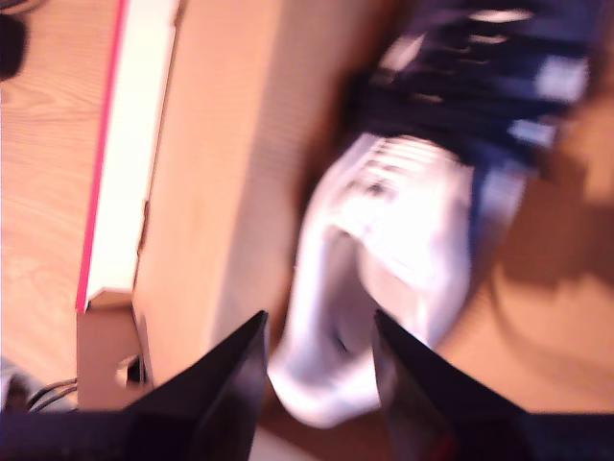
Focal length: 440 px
Compute the depth of point x=546, y=198 in camera coordinates. Use cm. Roughly 22.4 cm.
Compute the depth of point x=524, y=344 in camera coordinates. Use cm. Roughly 22.9 cm.
Compute the depth of point x=463, y=336 in camera coordinates. Use cm. Roughly 24.6 cm.
